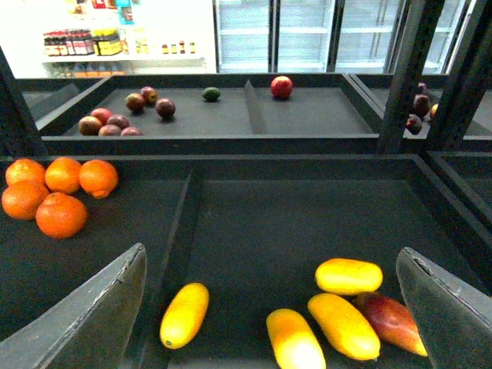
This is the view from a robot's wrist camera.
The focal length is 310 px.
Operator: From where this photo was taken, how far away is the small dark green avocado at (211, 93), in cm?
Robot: 139.0 centimeters
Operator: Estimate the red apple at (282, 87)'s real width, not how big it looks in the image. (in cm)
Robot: 9.8 centimeters
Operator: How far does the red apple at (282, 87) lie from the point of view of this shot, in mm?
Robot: 1386 millimeters
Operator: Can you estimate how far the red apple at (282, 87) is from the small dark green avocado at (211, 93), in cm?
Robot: 32.6 centimeters
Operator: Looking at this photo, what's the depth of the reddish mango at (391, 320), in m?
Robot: 0.459 meters
